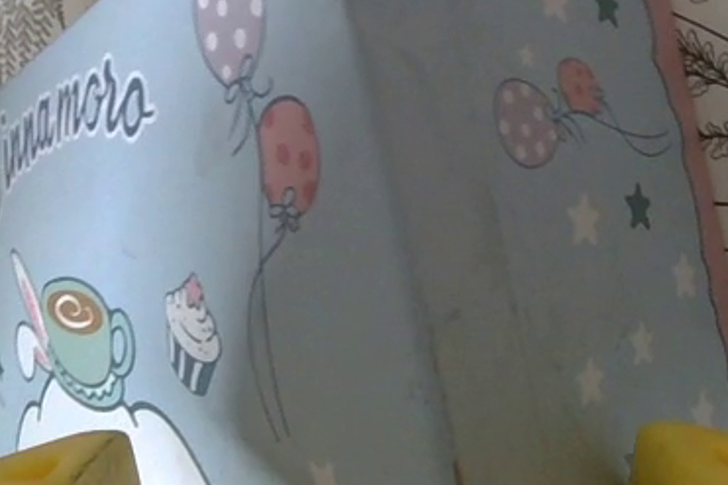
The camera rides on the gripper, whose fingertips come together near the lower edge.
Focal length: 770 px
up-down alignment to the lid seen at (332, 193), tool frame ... 3.7 cm up
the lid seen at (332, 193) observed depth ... 7.8 cm
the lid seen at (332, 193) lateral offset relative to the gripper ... 0.5 cm left
